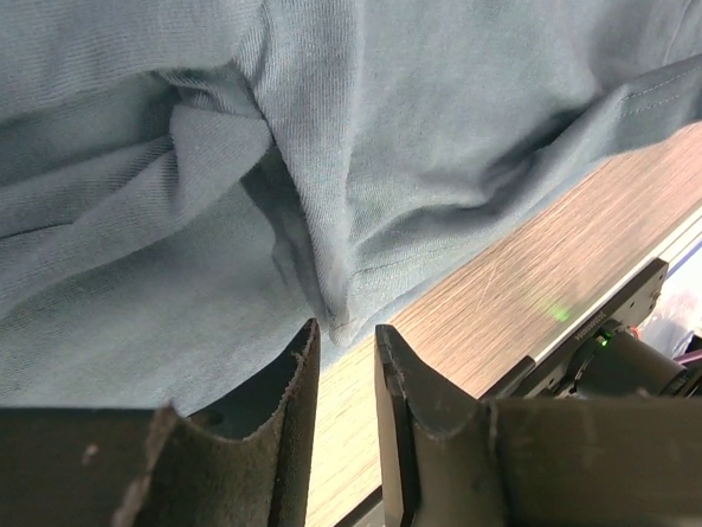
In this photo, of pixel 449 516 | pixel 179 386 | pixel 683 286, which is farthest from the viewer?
pixel 683 286

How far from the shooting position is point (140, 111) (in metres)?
0.104

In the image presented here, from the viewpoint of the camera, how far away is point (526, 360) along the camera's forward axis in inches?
12.69

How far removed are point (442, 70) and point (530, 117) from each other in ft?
0.150

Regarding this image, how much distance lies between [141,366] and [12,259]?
0.052 m

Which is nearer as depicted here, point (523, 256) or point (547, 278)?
point (523, 256)

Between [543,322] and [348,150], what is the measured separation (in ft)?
0.788

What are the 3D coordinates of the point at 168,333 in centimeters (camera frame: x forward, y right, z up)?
(13.5, -5.3, -2.0)

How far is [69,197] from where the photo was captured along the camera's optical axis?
0.324ft

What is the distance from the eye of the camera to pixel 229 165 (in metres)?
0.102

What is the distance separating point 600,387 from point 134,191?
0.351 m

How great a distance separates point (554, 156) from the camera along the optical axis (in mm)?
169

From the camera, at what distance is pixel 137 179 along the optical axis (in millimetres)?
97

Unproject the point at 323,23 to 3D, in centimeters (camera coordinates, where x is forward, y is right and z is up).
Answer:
(10.0, -0.6, 5.1)

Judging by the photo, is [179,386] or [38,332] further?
[179,386]

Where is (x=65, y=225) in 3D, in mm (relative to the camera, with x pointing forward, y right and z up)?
(98, -60, 8)

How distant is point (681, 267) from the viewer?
0.438 meters

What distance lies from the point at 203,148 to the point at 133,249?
26mm

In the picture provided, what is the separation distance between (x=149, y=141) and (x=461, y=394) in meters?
0.087

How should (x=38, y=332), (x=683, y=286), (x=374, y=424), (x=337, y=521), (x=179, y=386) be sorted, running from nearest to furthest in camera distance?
(x=38, y=332), (x=179, y=386), (x=374, y=424), (x=337, y=521), (x=683, y=286)

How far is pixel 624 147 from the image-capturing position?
18.2 centimetres

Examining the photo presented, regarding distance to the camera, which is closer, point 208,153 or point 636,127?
point 208,153

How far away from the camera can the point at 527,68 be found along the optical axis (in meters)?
0.151
